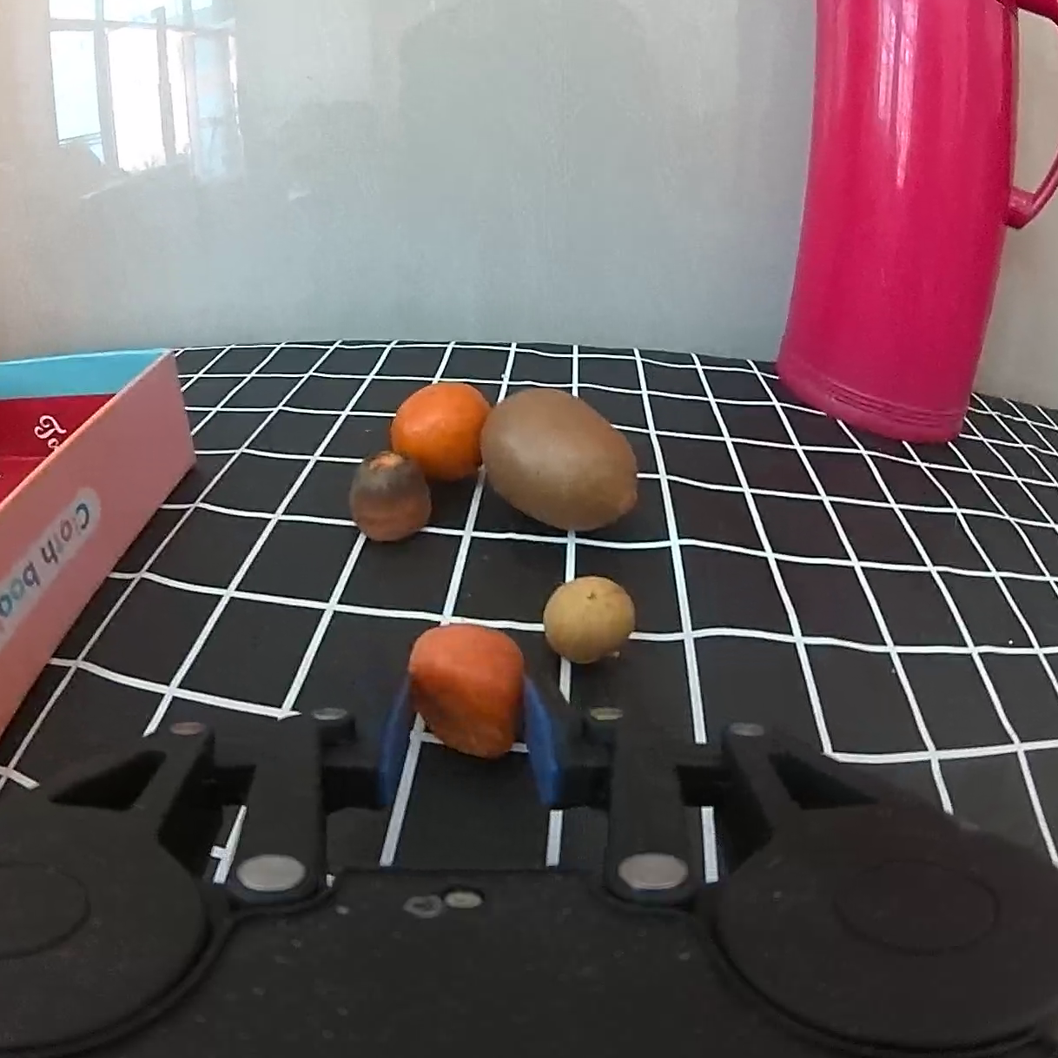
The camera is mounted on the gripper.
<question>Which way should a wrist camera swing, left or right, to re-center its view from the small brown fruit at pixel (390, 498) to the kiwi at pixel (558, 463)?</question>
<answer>right</answer>
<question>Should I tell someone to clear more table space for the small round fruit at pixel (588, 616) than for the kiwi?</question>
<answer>no</answer>
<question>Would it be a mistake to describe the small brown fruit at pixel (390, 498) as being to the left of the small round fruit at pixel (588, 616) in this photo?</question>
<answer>no</answer>
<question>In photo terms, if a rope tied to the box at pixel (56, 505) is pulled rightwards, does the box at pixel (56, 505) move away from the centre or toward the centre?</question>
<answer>toward the centre</answer>
